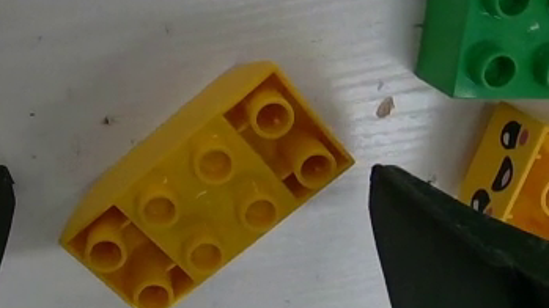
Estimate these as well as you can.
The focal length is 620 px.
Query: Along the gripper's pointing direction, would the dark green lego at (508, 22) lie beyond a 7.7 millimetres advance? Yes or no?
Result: Yes
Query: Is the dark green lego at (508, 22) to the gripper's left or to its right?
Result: Right
